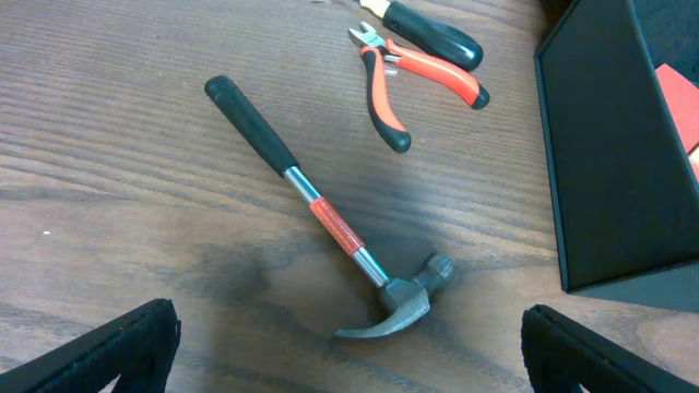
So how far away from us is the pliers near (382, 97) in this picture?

around 22.2 centimeters

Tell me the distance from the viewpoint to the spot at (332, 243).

around 18.9 centimeters

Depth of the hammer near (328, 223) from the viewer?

around 18.4 centimeters

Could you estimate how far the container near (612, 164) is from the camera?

around 16.8 centimeters

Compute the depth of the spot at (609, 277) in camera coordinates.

around 16.1 centimeters

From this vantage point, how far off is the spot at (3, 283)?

around 16.7 centimeters

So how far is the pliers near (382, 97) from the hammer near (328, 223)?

around 9.0 centimeters

